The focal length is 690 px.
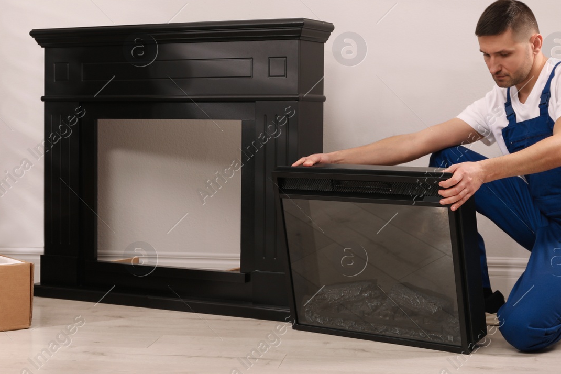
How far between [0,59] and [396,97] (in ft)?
5.43

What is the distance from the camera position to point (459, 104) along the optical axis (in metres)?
2.63

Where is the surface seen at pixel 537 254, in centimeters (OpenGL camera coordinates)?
(74, -20, -206)

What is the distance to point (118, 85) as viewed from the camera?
2463 millimetres

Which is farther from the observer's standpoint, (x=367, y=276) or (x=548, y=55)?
(x=548, y=55)

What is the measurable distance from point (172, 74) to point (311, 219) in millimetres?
770

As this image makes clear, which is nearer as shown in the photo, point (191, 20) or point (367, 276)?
point (367, 276)

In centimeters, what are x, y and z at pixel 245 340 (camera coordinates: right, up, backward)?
(-10, -44, -202)

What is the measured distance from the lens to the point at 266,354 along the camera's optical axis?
1873mm

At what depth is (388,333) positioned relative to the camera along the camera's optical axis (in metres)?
2.01

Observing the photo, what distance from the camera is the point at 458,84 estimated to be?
2.63 m

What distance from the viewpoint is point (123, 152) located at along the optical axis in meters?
2.85

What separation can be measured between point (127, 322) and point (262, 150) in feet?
2.32

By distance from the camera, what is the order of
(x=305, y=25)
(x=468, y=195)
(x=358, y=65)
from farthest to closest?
1. (x=358, y=65)
2. (x=305, y=25)
3. (x=468, y=195)

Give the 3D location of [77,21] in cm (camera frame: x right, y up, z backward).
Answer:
(-85, 69, -283)

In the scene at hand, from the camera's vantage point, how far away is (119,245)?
289 centimetres

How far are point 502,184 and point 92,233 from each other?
4.78ft

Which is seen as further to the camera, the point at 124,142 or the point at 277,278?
the point at 124,142

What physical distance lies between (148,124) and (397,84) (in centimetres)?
101

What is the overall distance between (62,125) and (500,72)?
1.56m

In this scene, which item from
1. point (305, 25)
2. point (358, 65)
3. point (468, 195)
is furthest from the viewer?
point (358, 65)

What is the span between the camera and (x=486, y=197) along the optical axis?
88.4 inches

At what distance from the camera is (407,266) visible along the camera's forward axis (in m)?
1.92
